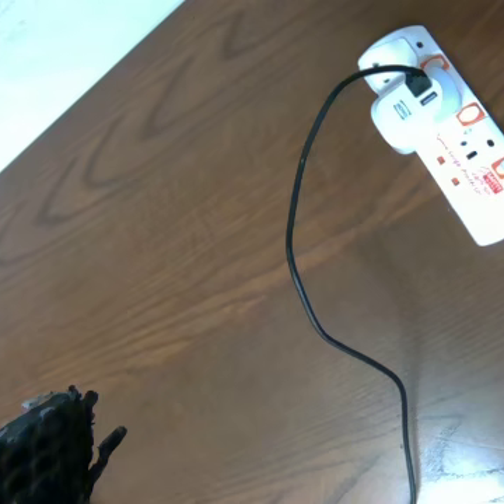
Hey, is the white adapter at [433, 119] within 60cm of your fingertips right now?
yep
